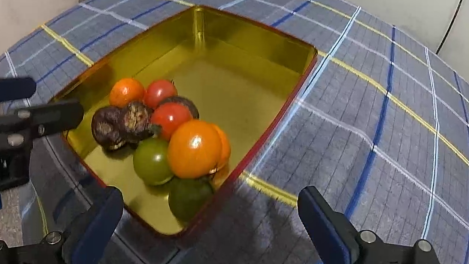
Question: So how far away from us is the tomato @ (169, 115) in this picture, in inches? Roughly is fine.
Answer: 6 inches.

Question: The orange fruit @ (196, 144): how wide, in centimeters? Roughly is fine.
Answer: Best guess: 3 centimeters.

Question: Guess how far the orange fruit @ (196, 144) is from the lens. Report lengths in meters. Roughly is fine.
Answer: It's about 0.14 meters away.

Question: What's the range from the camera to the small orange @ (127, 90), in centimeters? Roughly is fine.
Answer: The small orange @ (127, 90) sits about 20 centimeters away.

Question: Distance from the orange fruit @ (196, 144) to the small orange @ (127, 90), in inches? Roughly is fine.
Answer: Around 4 inches.

